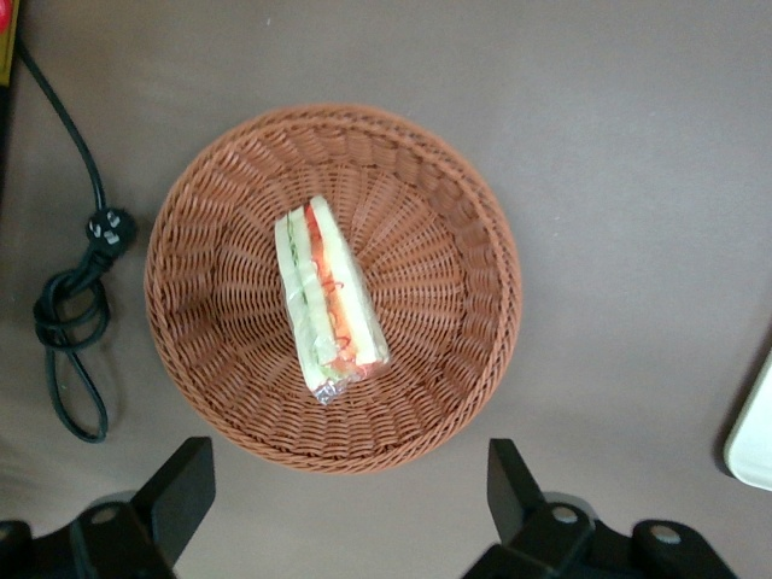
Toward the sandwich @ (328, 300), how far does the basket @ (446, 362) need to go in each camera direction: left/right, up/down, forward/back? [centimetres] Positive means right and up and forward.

(-9.1, +5.5, -9.4)

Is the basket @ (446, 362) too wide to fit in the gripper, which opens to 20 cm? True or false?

true

